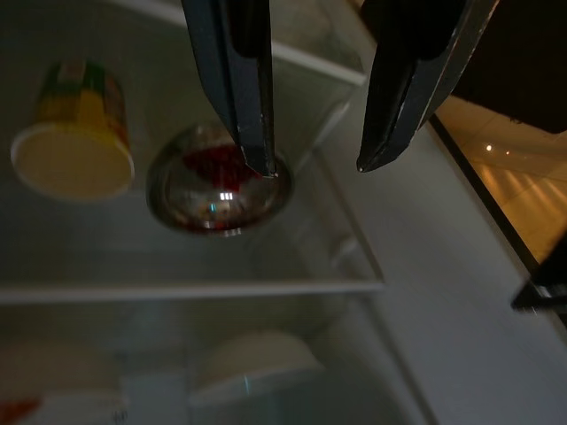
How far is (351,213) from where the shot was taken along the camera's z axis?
1.406 ft

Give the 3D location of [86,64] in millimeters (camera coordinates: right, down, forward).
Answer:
(-179, -141, 317)

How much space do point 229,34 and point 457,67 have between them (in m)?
0.045

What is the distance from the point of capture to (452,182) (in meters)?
0.312

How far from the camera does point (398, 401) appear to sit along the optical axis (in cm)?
35.1

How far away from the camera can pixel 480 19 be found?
0.203 ft

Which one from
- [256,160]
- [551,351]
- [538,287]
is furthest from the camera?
[551,351]

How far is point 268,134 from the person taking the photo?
3.39 inches

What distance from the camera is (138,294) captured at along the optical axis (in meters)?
0.238

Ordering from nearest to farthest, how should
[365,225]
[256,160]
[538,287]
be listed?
[256,160]
[538,287]
[365,225]

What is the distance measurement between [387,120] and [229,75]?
0.125 ft

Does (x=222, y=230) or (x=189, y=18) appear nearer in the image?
(x=189, y=18)

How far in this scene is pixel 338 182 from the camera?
17.73 inches

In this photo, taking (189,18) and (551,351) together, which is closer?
(189,18)

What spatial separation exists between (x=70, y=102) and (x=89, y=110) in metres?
0.016

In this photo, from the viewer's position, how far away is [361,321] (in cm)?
40.2

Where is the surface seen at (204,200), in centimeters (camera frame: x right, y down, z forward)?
(-9.8, -2.2, 43.7)

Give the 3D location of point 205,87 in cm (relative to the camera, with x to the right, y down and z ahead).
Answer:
(-1.7, -2.8, 7.5)

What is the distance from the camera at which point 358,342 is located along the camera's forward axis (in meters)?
0.403

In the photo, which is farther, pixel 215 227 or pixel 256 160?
pixel 215 227

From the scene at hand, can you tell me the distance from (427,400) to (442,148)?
23.4 centimetres

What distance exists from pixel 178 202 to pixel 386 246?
0.812ft

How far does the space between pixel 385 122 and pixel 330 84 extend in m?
0.338
